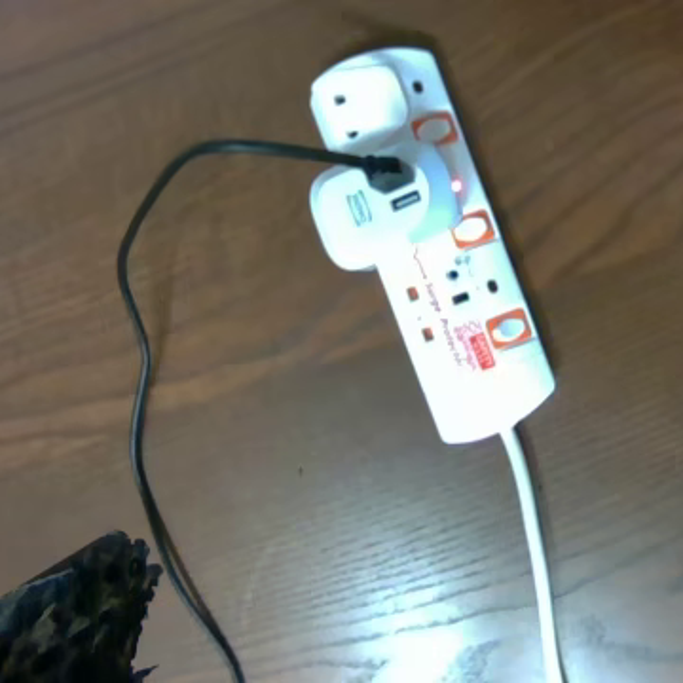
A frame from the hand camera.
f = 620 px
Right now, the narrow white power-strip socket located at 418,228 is 20.9 centimeters from the gripper tips.
